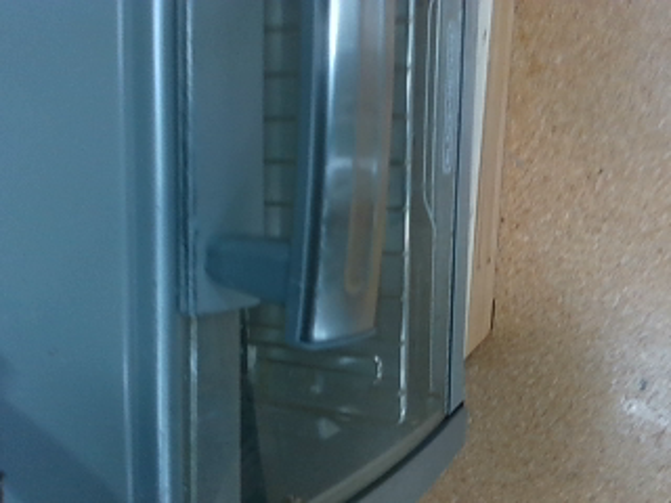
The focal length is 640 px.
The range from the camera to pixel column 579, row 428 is 36.0cm.
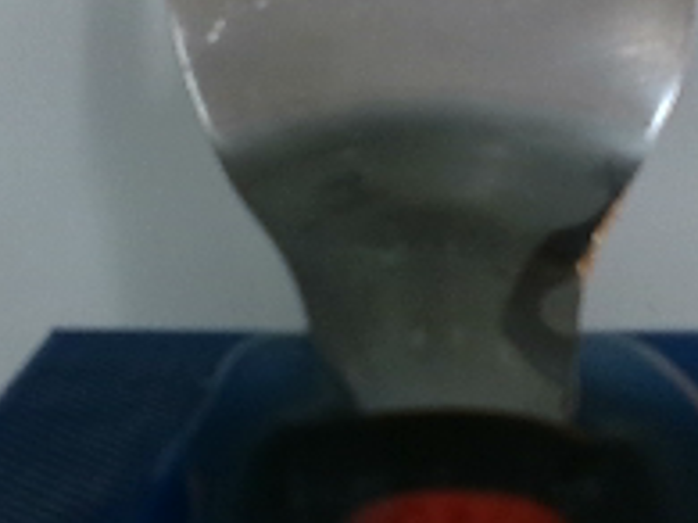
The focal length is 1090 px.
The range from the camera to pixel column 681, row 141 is 14.6cm.
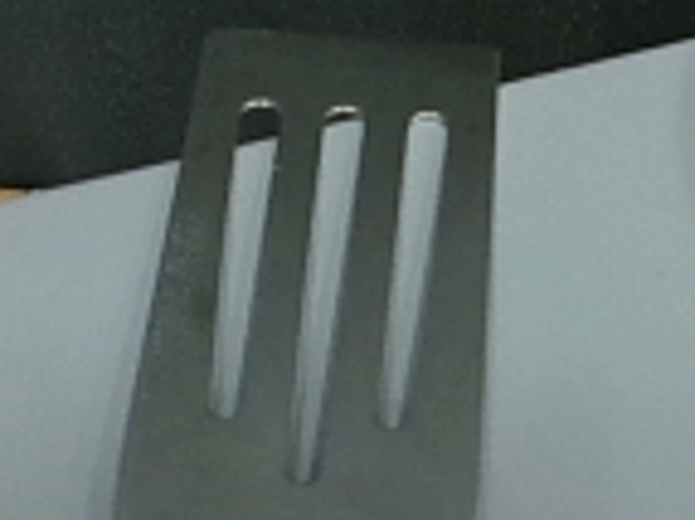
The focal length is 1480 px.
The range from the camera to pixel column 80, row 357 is 19.0cm.
